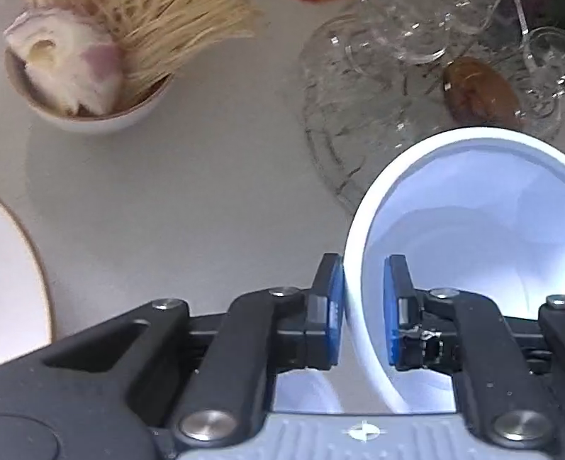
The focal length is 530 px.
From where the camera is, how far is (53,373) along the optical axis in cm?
7.5

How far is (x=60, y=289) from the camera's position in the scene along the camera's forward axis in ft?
1.039

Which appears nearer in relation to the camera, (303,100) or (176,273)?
(176,273)

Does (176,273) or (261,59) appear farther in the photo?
(261,59)

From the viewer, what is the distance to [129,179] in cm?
35.4

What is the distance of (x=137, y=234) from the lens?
0.342m

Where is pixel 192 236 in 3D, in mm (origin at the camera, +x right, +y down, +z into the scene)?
(-59, 5, 351)

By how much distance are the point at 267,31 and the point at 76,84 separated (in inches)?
8.13

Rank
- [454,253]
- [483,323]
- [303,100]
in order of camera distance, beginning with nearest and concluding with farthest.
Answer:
[483,323], [454,253], [303,100]

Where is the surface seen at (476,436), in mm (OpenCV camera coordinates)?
(23, 27, 62)

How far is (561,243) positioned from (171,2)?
0.826ft

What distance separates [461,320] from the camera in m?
0.098

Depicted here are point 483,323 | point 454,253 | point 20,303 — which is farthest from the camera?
point 20,303

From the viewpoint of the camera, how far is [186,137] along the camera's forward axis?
375 mm

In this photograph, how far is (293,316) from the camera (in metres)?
0.111

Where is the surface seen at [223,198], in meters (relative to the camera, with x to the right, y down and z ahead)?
(-0.040, -0.021, 0.366)

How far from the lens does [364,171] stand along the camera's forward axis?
1.228 feet

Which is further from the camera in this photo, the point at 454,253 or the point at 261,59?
the point at 261,59

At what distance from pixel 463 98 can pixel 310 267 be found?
0.504 feet

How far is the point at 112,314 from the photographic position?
0.320 meters

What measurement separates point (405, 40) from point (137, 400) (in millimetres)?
263

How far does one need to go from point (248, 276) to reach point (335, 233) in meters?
0.070

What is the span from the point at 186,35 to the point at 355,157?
0.481 ft
